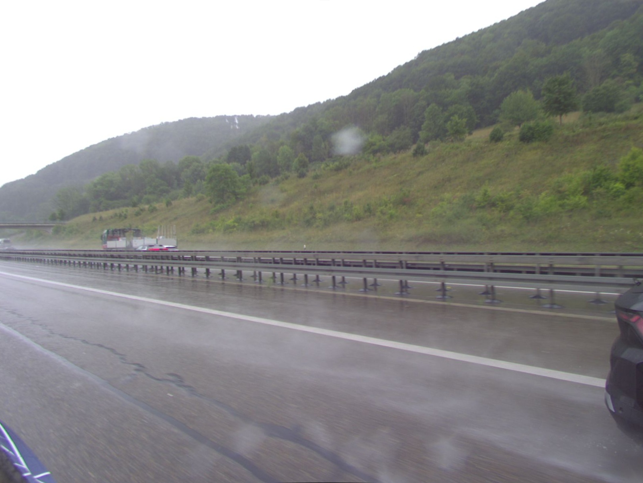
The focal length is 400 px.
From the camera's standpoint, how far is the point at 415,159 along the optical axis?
6366 cm

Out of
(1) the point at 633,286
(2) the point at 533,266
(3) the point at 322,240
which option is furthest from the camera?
(3) the point at 322,240

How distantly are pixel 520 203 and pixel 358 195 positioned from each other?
24.1 m

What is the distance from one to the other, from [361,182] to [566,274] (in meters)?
54.8

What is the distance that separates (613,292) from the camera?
2.54 m

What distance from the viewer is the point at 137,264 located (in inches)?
914

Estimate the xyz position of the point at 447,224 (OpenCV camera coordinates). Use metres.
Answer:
(11.82, -1.51, 37.32)

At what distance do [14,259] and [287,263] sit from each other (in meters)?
46.7

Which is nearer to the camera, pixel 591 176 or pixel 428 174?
pixel 591 176

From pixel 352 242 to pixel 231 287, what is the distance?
27808mm

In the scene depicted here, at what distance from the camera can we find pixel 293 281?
653 inches

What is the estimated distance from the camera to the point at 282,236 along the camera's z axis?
50454 mm

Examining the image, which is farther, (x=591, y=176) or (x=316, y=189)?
(x=316, y=189)

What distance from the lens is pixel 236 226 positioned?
62.0 metres

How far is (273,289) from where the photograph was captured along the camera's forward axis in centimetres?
1395

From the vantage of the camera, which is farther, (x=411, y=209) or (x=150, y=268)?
(x=411, y=209)

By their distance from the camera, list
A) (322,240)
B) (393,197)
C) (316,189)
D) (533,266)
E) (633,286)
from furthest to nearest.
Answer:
(316,189)
(393,197)
(322,240)
(533,266)
(633,286)

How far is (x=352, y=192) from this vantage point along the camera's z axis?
6086 centimetres

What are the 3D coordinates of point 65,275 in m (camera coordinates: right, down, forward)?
(-6.32, 0.81, 10.00)

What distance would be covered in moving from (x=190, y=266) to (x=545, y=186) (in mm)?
35009

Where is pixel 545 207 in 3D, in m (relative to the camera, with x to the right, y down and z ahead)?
(18.43, -2.74, 32.78)

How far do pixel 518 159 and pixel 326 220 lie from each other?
23980mm

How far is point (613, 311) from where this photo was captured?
241 cm
